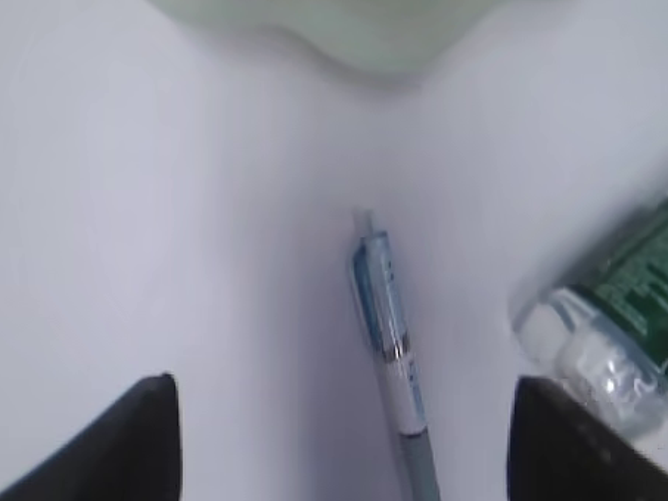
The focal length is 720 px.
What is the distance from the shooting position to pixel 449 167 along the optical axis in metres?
0.286

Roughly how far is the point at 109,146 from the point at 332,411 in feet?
0.451

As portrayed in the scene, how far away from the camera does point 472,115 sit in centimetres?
28.4

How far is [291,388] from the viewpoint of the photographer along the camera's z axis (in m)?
0.296

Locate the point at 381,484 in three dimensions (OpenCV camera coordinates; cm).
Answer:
(2.0, 9.7, 30.5)

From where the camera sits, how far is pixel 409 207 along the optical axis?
0.287 m

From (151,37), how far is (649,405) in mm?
223

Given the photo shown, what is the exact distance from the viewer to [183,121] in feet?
0.904

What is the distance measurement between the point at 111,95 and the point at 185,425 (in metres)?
0.133

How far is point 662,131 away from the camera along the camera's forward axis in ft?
0.953

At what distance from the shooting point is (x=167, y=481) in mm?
112

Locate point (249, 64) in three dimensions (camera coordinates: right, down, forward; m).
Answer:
(-0.032, -0.071, 0.274)

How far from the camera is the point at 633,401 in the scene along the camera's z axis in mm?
256

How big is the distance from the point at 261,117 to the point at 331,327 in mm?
88

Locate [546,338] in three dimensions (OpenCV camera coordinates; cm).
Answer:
(7.7, 3.2, 26.6)

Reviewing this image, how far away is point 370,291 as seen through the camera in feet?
0.936

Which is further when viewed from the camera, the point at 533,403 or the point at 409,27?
the point at 409,27

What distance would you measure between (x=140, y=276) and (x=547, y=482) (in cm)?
21.1

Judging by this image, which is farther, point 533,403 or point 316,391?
point 316,391

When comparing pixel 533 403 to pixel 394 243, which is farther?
pixel 394 243

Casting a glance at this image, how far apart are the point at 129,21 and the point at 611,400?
0.221m
